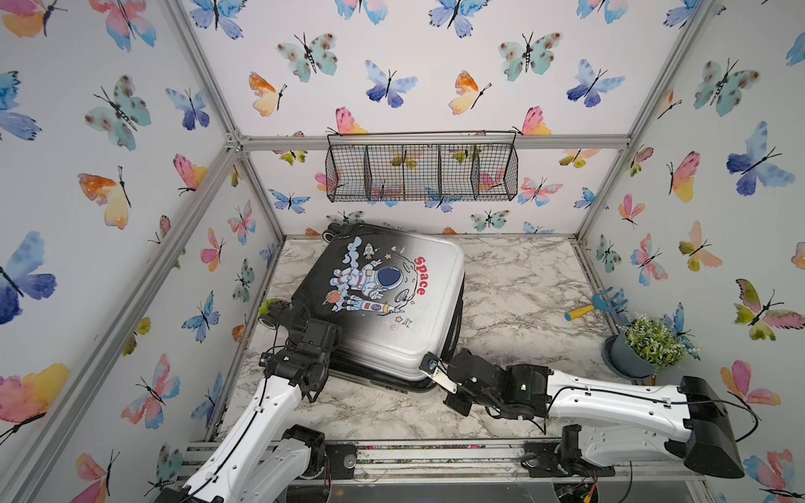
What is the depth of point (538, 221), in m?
1.198
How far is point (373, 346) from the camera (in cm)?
71.3
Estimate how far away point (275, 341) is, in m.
0.693
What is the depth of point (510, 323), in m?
0.995
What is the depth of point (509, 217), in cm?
120.8
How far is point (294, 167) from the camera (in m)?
1.031
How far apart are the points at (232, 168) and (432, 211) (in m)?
0.673
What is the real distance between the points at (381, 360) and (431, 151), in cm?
62.3
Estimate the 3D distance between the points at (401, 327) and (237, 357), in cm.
59.1
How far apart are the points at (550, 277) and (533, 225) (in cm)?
24.4
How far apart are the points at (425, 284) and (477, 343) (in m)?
0.285
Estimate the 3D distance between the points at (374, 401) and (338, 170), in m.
0.699
